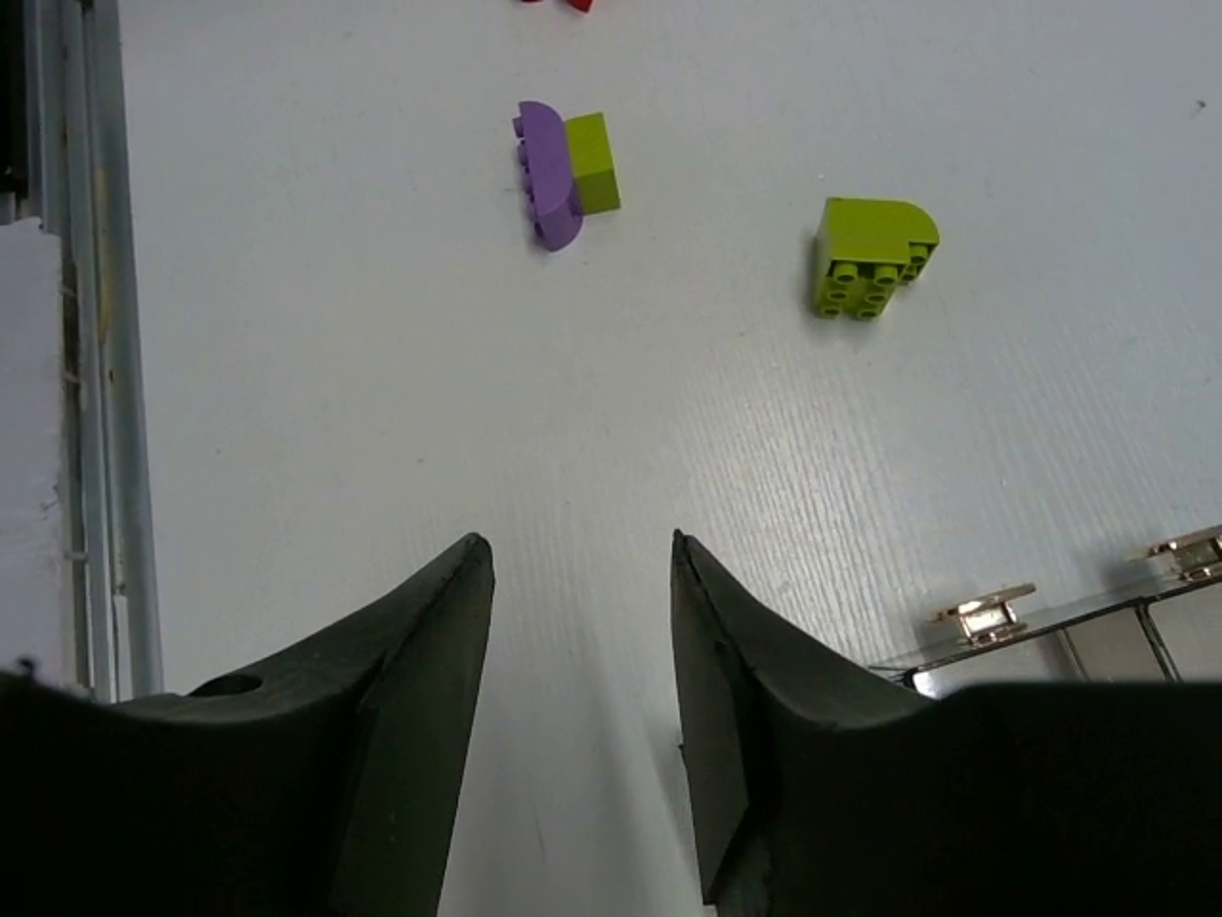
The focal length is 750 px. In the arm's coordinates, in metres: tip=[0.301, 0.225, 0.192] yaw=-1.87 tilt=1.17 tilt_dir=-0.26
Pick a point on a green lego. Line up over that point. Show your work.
Green lego: pixel (875, 247)
Spot straight below the gripper: (630, 623)
Gap right in the image ≈ 0.103 m
Gap up in the image ≈ 0.146 m
Image right, in the arm's axes = (cos(yaw), sin(yaw)) = (cos(-1.87), sin(-1.87)) = (-0.295, -0.956)
Image up, in the arm's axes = (-sin(yaw), cos(yaw)) = (0.956, -0.295)
Move = gap right · image right + gap up · image up = 0.103 · (-0.295, -0.956) + 0.146 · (0.956, -0.295) = (0.109, -0.142) m
Goal = tip + move = (0.301, 0.225) + (0.109, -0.142) = (0.410, 0.083) m
Distance to move = √(0.109² + (-0.142)²) = 0.179 m
Lined up before the move (within 0.02 m)? 0.179 ≥ 0.02, so no
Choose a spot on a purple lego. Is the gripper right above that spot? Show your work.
Purple lego: pixel (545, 161)
Spot straight below the gripper: (630, 623)
Gap right in the image ≈ -0.037 m
Gap up in the image ≈ 0.205 m
Image right, in the arm's axes = (cos(yaw), sin(yaw)) = (cos(-1.87), sin(-1.87)) = (-0.295, -0.956)
Image up, in the arm's axes = (-sin(yaw), cos(yaw)) = (0.956, -0.295)
Move = gap right · image right + gap up · image up = -0.037 · (-0.295, -0.956) + 0.205 · (0.956, -0.295) = (0.207, -0.025) m
Goal = tip + move = (0.301, 0.225) + (0.207, -0.025) = (0.508, 0.200) m
Distance to move = √(0.207² + (-0.025)²) = 0.209 m
Lined up (within 0.02 m)? 0.209 ≥ 0.02, so no
